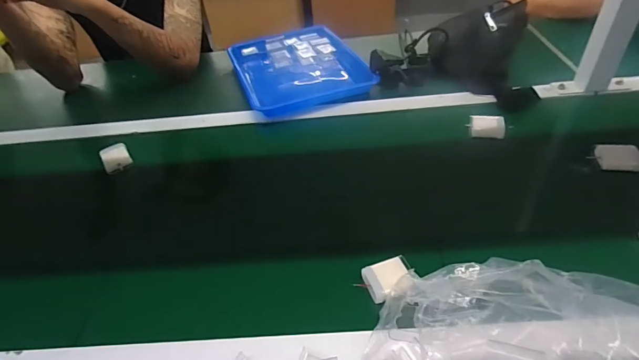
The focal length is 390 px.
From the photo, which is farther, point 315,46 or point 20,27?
point 315,46

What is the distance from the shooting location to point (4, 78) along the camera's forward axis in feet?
3.583

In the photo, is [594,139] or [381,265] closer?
[381,265]

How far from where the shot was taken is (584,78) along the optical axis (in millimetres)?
673

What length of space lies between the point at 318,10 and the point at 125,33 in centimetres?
211.2

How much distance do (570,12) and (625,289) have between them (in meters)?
0.709

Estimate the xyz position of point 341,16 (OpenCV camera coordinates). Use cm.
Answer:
(14.8, -107.8, 258.5)

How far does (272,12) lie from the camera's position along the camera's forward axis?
2.547 m

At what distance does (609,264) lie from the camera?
0.471m

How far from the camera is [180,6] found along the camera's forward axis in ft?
2.788

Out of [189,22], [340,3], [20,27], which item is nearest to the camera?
[20,27]

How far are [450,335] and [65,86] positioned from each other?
88.5 centimetres

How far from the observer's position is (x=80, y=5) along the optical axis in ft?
2.034

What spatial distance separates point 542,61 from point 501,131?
0.957ft

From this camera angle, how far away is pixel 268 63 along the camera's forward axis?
857mm

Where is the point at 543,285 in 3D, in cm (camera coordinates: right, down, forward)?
(22.4, 10.5, 39.1)

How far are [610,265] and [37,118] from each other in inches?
58.54

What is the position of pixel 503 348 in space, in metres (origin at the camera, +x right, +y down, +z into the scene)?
(0.160, 0.146, 0.339)

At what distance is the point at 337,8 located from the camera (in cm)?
255.7

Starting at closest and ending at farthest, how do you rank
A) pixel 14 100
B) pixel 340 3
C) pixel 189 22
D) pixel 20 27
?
pixel 20 27 → pixel 189 22 → pixel 14 100 → pixel 340 3

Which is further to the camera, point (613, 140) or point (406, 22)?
point (406, 22)

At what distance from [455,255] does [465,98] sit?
1.081 feet

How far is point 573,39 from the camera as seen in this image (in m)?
0.820
